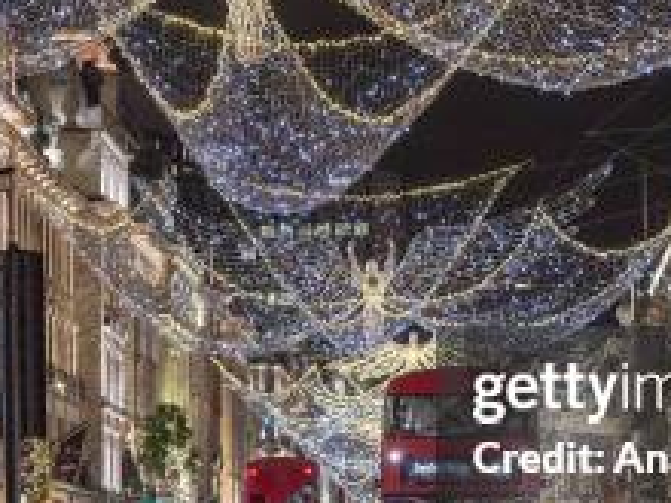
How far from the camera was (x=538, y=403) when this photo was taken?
6549 cm

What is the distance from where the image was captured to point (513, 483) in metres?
61.5

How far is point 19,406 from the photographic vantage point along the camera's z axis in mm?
24072

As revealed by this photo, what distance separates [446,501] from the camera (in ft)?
203

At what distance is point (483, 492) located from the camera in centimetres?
6164

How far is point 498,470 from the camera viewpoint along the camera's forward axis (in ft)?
203
